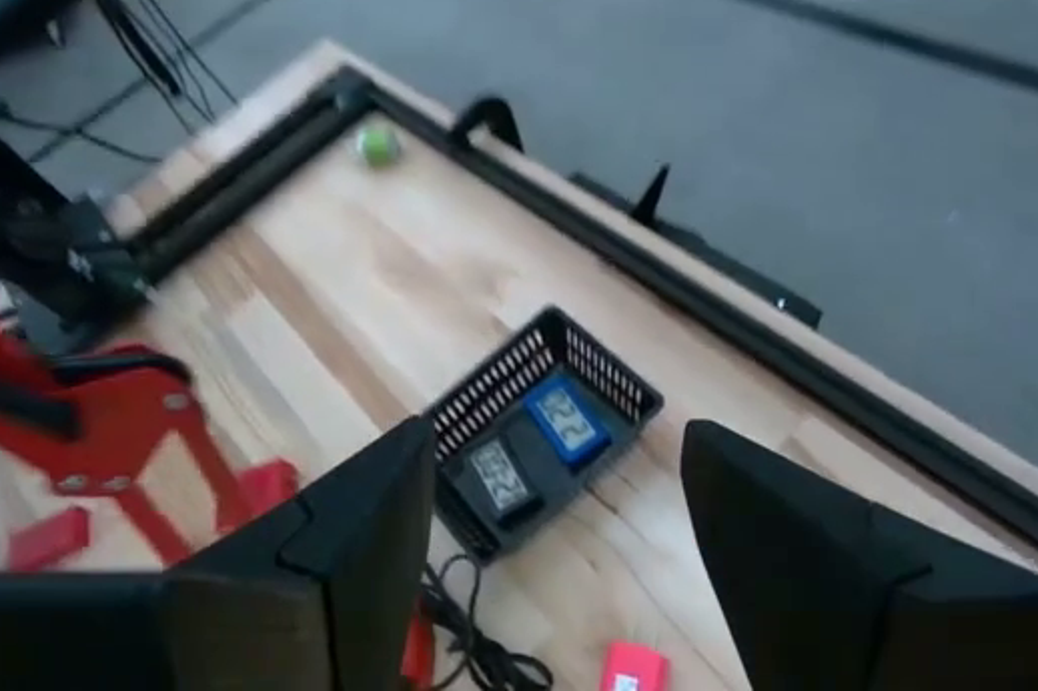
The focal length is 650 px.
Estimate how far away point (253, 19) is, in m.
2.865
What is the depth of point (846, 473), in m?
0.411
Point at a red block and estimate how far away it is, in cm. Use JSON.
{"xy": [51, 539], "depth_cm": 52.8}
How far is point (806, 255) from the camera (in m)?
1.542
